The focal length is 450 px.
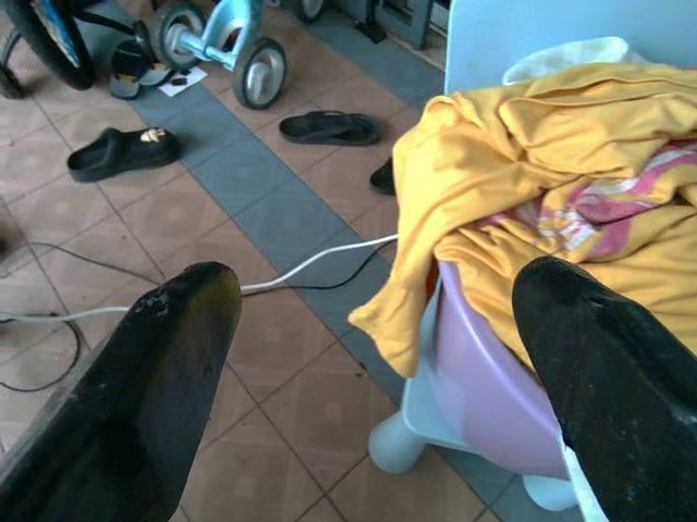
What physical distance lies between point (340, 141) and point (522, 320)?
106.2 cm

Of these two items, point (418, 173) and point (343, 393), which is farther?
point (343, 393)

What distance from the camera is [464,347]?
0.890ft

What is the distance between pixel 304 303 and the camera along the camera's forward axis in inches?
36.90

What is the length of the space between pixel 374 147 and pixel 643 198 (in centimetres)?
94.1

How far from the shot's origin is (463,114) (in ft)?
0.95

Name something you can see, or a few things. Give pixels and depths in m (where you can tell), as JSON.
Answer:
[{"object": "white cable", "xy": [328, 251]}, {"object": "lilac basin", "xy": [479, 375], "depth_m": 0.269}]

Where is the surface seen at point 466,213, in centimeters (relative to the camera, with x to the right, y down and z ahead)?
(6.8, -2.7, 26.8)

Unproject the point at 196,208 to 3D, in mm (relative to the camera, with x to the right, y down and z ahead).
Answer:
(-368, -120, 1048)

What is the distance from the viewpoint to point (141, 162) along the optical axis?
1081 mm

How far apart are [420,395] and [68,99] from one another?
1253mm

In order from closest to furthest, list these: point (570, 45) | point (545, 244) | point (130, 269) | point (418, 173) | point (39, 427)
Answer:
point (39, 427), point (545, 244), point (418, 173), point (570, 45), point (130, 269)

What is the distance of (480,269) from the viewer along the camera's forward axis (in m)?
0.25

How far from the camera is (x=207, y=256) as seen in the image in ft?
3.25

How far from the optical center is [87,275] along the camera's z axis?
974 millimetres

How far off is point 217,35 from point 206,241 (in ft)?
1.89

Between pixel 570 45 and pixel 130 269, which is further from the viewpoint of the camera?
pixel 130 269

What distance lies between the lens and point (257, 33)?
114.6 cm
